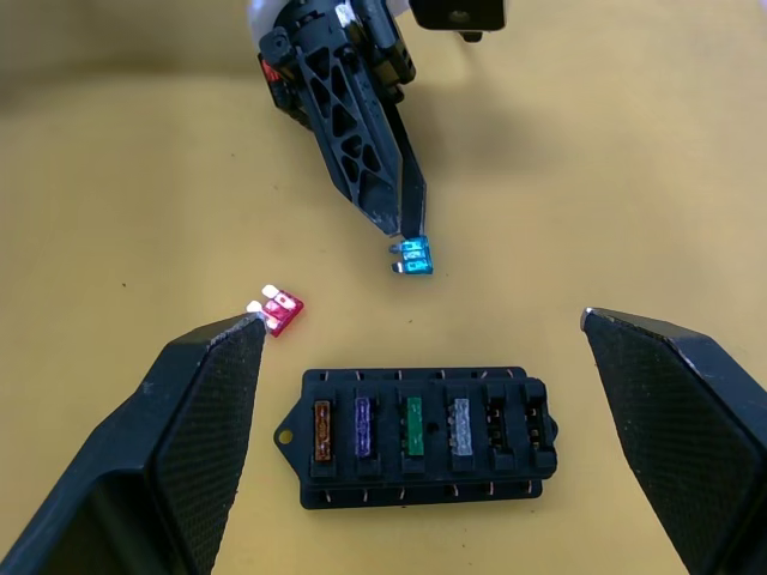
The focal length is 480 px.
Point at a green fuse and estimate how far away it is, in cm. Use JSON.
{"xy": [414, 427], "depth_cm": 16.0}
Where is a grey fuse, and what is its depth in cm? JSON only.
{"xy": [458, 424], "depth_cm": 16.2}
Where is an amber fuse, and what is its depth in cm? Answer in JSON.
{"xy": [321, 429], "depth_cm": 15.7}
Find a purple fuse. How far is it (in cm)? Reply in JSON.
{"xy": [362, 427], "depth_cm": 15.7}
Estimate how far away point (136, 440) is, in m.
0.060
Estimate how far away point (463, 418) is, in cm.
16.2
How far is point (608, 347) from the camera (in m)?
0.097
